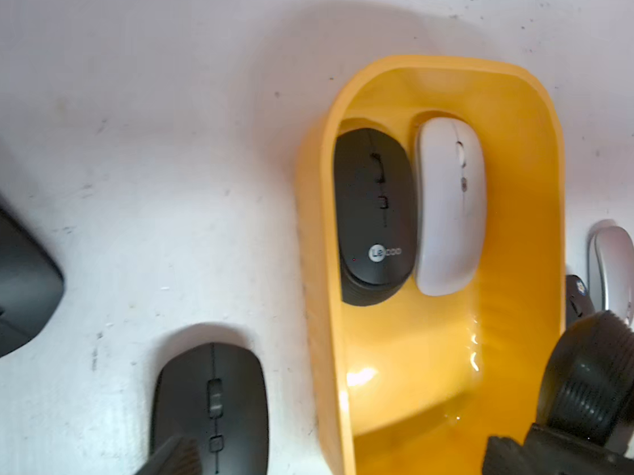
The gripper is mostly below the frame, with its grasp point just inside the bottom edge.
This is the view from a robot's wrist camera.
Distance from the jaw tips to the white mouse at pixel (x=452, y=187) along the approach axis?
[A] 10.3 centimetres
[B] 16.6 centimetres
B
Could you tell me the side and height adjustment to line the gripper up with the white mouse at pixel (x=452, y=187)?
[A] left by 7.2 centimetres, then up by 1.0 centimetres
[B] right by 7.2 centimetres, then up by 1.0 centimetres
B
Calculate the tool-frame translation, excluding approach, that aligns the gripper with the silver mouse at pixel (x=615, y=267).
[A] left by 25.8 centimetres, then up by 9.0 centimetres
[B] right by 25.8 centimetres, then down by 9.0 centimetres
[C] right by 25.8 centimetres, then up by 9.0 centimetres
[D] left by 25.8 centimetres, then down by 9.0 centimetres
B
